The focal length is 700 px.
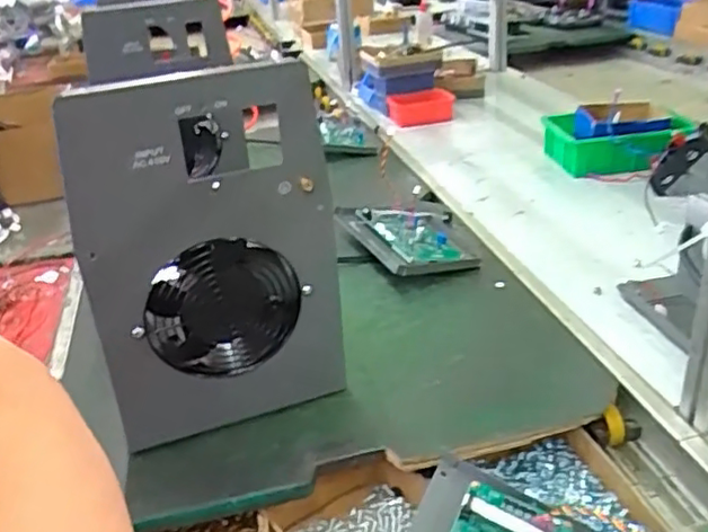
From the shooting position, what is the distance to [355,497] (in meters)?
0.739

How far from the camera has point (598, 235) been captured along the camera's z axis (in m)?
1.154

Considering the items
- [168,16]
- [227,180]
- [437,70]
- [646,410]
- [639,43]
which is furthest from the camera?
[639,43]

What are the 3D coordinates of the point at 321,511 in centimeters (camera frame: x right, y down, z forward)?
(-3.3, 25.1, 71.6)

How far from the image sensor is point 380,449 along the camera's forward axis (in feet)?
2.299

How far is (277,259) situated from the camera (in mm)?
663

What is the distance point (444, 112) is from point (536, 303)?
0.800m

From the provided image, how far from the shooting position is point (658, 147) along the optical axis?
1.260 meters

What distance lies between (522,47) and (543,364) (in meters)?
1.808

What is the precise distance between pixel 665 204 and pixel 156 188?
87.3cm

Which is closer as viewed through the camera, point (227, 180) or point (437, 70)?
point (227, 180)

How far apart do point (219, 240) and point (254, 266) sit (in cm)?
4.5

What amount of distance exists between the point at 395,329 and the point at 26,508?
697 millimetres

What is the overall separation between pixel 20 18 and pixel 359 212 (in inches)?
77.87

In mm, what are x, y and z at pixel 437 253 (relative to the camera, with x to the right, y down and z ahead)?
(122, -19, 1010)

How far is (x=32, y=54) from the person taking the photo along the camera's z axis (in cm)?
258.8

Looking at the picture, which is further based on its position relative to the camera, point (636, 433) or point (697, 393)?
point (636, 433)

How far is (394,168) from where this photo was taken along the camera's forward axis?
4.278 ft

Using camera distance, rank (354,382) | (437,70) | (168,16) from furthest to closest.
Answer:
(437,70) → (168,16) → (354,382)

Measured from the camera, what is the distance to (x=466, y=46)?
1.920 meters

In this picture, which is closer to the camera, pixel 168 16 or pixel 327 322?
pixel 327 322

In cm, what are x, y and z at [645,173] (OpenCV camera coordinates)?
(52.3, -16.7, 125.2)

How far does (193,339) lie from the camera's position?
68.7cm
